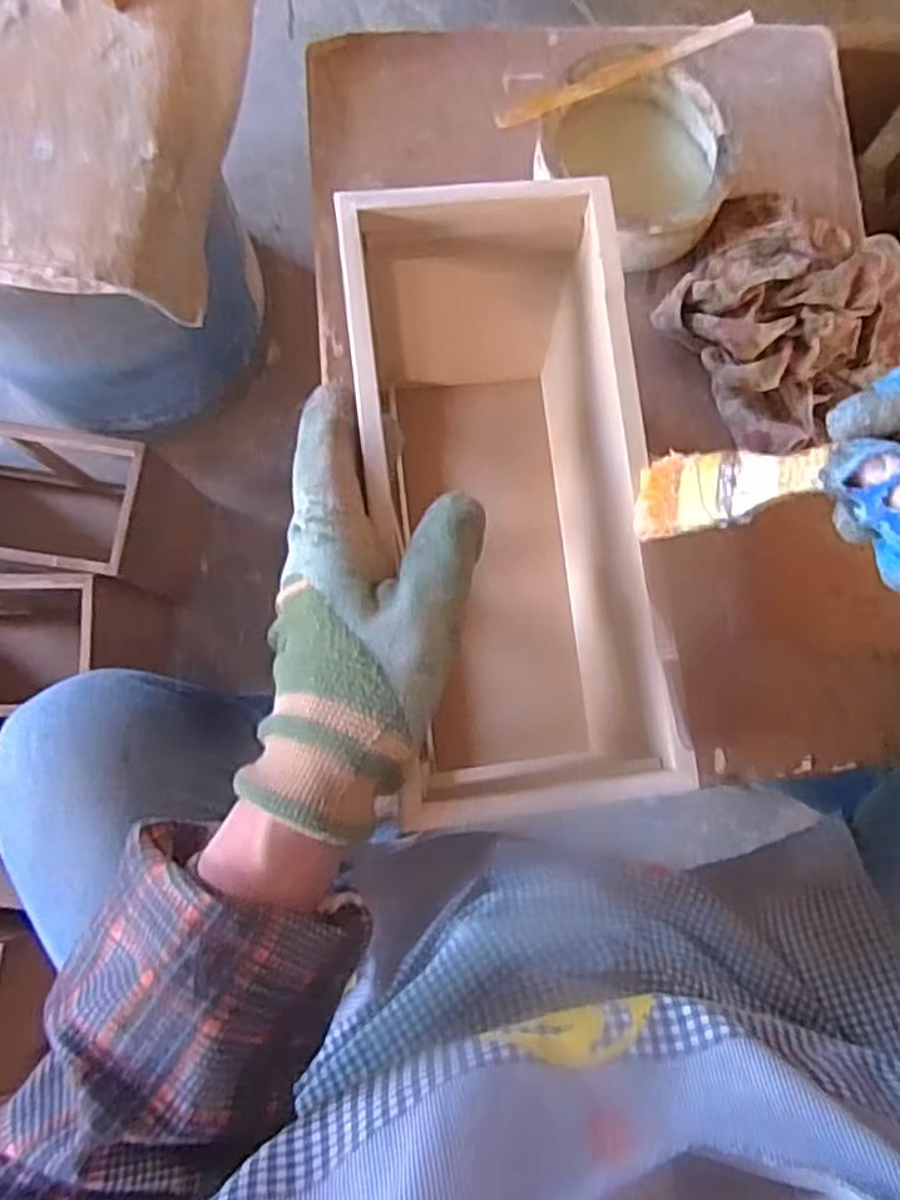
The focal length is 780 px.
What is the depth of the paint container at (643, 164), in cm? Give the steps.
Edge pixels: (534, 179), (716, 101)
Actual size ≈ 13.8 cm
Size in the image = sqrt((716 - 534)^2 + (179 - 101)^2) = 198 px
Depth = focal length * actual size / size in the image = 780 * 13.8 / 198 = 54.4 cm
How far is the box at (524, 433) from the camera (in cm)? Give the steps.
Edge pixels: (475, 185), (545, 812)
Actual size ≈ 35.6 cm
Size in the image = sqrt((545 - 475)^2 + (812 - 185)^2) = 631 px
Depth = focal length * actual size / size in the image = 780 * 35.6 / 631 = 44.0 cm
